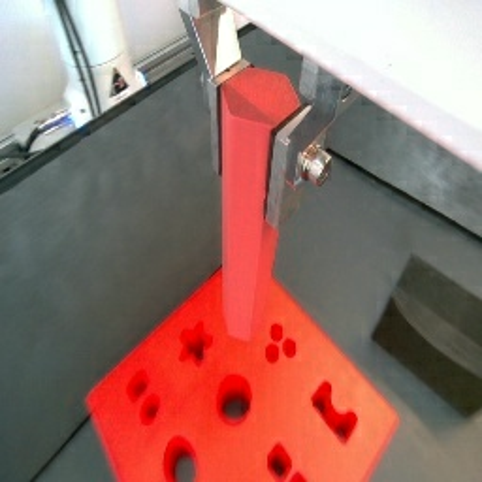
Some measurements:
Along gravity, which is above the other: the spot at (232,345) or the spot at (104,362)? The spot at (232,345).
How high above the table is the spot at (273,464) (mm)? 29 millimetres.
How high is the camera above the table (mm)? 358 millimetres.
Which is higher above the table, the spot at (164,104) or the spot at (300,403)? The spot at (164,104).
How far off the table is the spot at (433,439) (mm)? 0 millimetres.
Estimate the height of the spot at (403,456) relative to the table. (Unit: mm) 0 millimetres.
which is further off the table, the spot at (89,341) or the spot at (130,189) The spot at (130,189).
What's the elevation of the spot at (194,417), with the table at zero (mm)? 48 millimetres.
